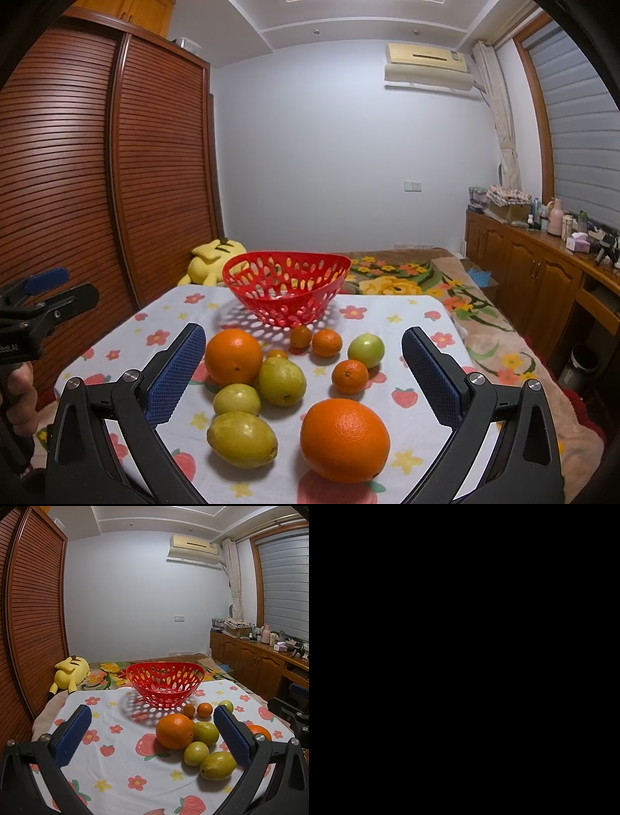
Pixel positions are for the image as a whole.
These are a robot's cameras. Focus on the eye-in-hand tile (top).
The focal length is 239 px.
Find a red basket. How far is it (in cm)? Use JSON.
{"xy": [287, 287], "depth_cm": 54.4}
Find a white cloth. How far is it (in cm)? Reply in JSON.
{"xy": [408, 309], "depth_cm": 44.0}
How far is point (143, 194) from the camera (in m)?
0.850
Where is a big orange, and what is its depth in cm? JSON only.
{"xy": [345, 440], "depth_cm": 14.0}
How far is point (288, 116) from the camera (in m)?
2.016
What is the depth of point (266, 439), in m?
0.167
